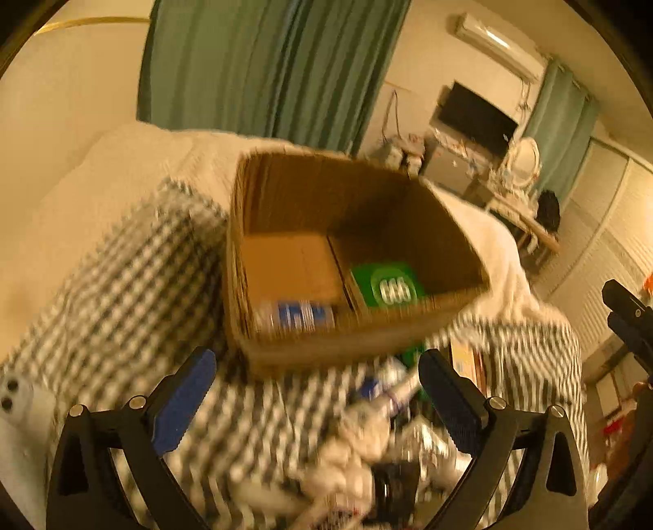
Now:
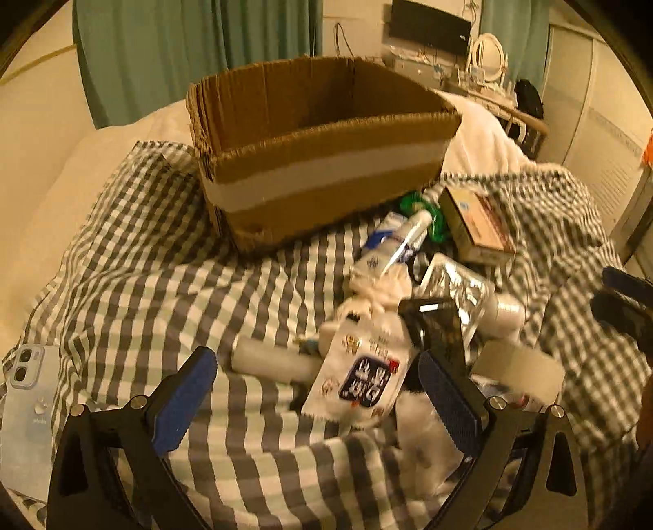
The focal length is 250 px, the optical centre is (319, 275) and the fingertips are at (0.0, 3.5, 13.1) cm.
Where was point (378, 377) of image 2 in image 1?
[342, 521]
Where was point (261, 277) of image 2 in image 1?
[263, 410]
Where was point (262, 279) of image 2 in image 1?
[263, 413]
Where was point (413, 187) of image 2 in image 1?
[420, 337]
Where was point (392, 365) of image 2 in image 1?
[354, 513]
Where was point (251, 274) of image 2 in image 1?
[252, 401]
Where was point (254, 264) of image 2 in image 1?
[255, 388]
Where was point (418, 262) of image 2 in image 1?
[401, 415]
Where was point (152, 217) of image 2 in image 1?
[165, 295]
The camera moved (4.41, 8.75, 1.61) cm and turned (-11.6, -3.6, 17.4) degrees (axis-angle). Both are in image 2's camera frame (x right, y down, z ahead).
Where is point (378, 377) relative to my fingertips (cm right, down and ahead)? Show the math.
Match in image 1: (342, 521)
Lens distortion: too large to triangulate
Depth by eye ≈ 14.1 cm
Right of the camera ≈ 3.6 cm
Down from the camera ≈ 6.3 cm
Offset = (right, down, depth) − fingertips = (3.6, 6.3, 14.1) − (0.0, 3.5, 13.1) = (3.6, 2.8, 1.0) cm
If I closed now, would that point be between the fingertips? no
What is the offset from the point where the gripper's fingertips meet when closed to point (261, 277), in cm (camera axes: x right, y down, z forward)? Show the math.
Match in image 1: (263, 410)
Lens distortion: too large to triangulate
Depth by eye ≈ 21.2 cm
Right of the camera = (x − centre x) × depth / focal length = (261 − 319) × 21.2 / 250 = -4.9 cm
Down from the camera = (y − centre y) × depth / focal length = (277 − 275) × 21.2 / 250 = 0.2 cm
Offset = (right, down, depth) − fingertips = (-4.9, 0.2, 21.2) − (0.0, 3.5, 13.1) = (-4.9, -3.3, 8.1) cm
If I closed now, would that point be between the fingertips? no
